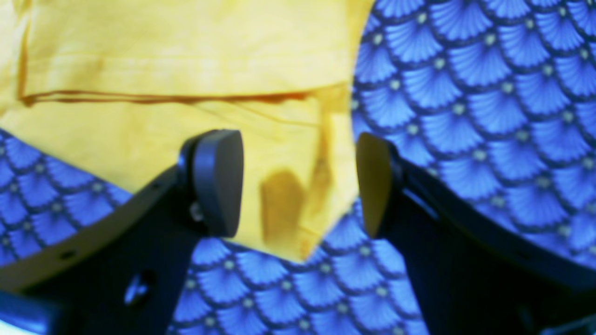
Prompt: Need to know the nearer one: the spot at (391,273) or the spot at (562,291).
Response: The spot at (562,291)

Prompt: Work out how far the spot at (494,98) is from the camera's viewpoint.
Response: 151 millimetres

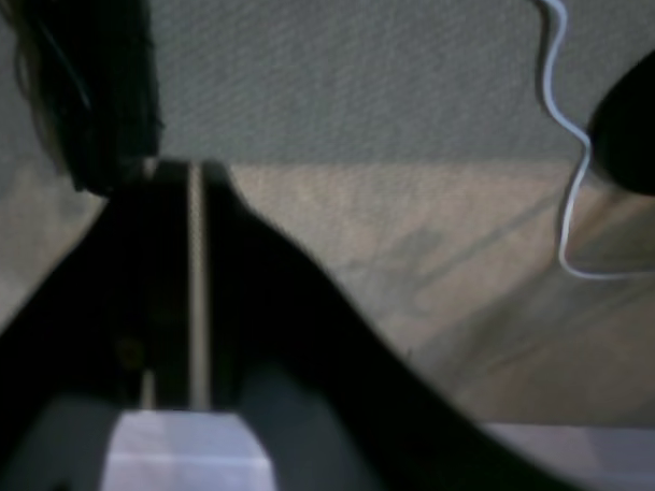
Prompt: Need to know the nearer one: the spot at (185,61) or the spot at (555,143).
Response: The spot at (185,61)

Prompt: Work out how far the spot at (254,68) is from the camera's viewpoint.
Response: 486 millimetres

